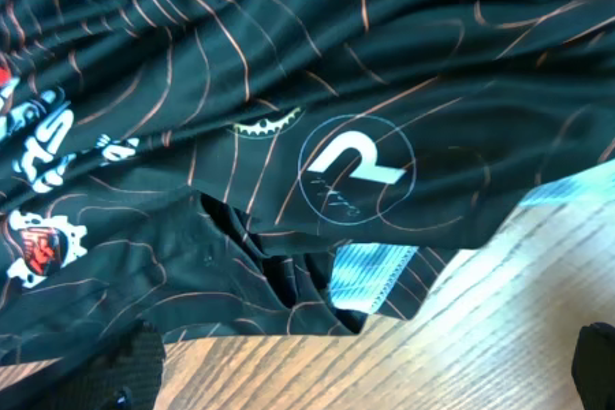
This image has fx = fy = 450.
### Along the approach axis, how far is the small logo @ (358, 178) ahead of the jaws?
8.5 centimetres

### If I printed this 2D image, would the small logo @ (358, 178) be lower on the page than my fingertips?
no

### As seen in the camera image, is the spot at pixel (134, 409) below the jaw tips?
yes

